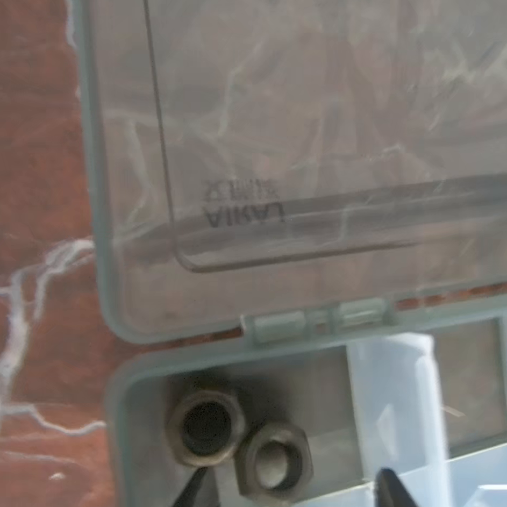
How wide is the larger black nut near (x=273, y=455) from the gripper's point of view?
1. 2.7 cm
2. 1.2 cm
1.
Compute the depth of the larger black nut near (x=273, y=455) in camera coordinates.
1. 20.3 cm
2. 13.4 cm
2.
